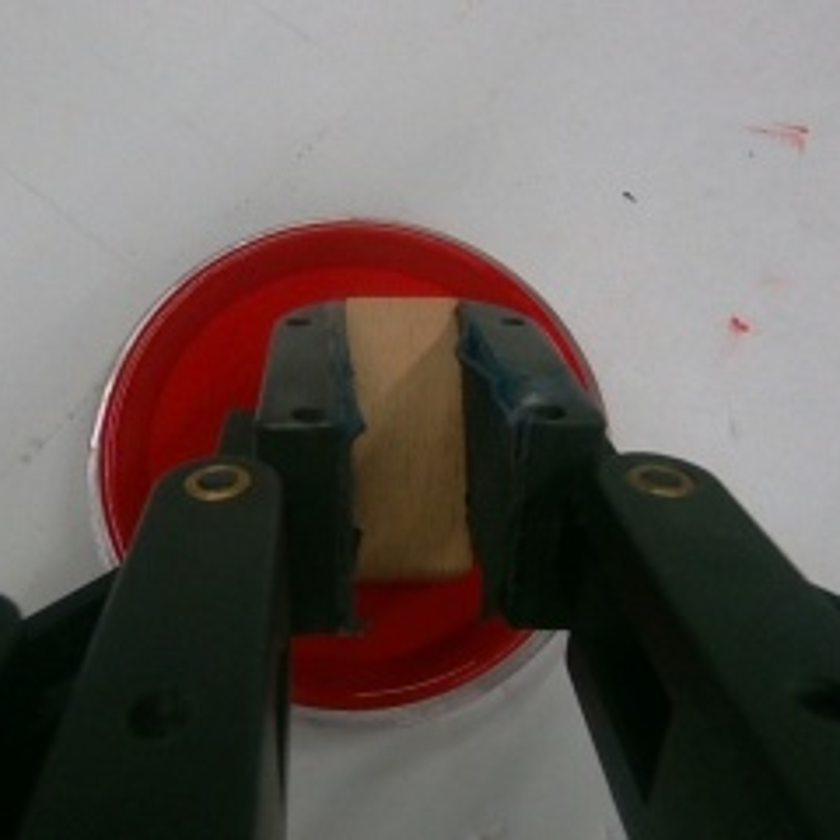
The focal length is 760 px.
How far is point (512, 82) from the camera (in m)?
0.151
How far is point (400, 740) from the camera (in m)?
0.117
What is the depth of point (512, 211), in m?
0.143
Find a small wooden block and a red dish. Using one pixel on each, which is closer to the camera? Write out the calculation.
Small wooden block: pixel (407, 435), depth ≈ 9.9 cm
Red dish: pixel (194, 348), depth ≈ 12.1 cm
Comparison: 9.9 < 12.1
Answer: small wooden block
